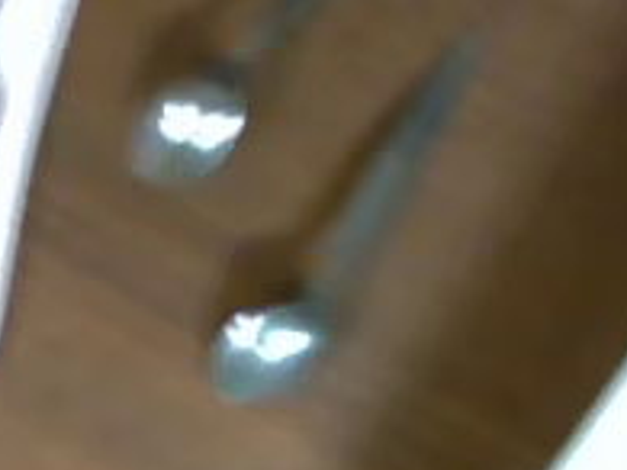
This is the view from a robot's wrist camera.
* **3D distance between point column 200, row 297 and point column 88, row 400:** 5.1 cm
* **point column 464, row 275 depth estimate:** 34.1 cm
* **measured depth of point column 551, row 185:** 33.9 cm
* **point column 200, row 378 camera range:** 33.9 cm
